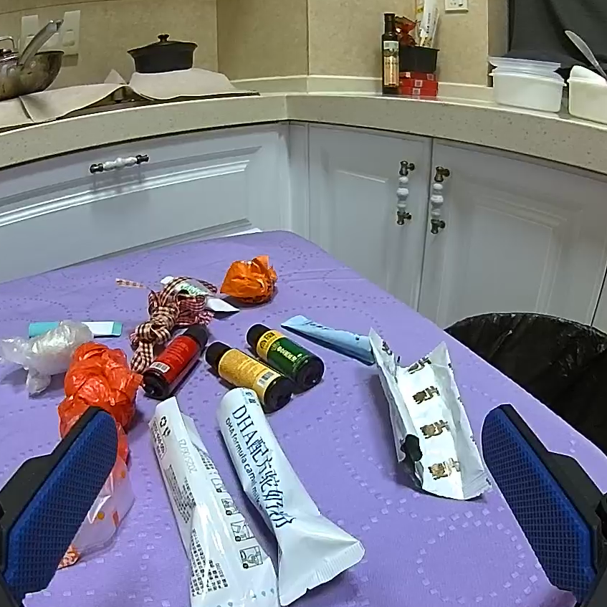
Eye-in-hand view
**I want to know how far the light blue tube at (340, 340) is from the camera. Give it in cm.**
~33.2 cm

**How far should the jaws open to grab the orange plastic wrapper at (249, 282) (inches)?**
~1.8 in

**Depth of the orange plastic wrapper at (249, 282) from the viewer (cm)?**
~39.1 cm

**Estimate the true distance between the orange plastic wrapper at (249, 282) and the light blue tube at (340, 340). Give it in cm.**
~10.6 cm

